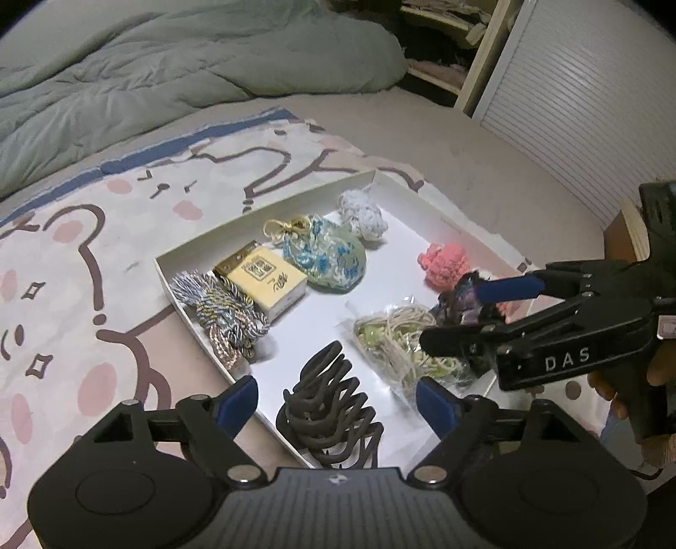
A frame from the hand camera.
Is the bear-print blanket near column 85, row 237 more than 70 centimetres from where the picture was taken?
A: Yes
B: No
B
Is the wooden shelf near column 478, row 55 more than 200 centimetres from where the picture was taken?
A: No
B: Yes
A
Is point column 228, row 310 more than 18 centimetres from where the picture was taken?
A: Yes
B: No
A
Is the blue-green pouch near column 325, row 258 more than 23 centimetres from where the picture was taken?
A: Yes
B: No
A
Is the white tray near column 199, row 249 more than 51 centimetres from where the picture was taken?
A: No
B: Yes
A
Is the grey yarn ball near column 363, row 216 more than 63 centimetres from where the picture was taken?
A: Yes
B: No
B
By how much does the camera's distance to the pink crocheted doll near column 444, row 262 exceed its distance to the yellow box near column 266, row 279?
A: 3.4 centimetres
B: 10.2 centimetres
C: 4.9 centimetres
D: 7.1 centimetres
C
